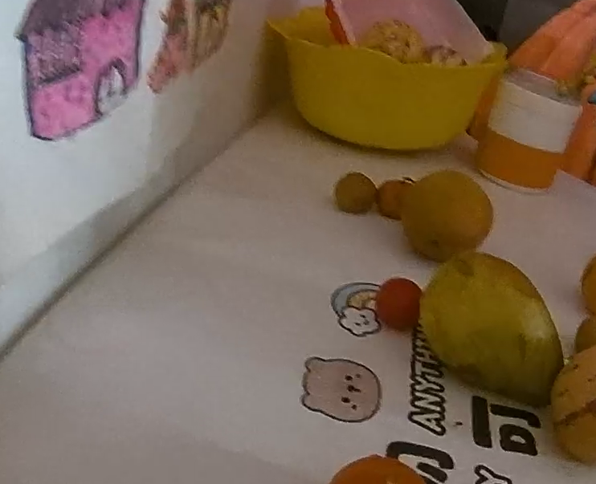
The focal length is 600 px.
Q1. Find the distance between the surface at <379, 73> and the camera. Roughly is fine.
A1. 46 cm

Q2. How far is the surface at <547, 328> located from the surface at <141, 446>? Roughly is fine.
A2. 17 cm

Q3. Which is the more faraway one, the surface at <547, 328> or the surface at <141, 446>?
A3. the surface at <547, 328>

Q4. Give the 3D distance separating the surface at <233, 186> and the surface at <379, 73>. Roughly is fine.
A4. 15 cm

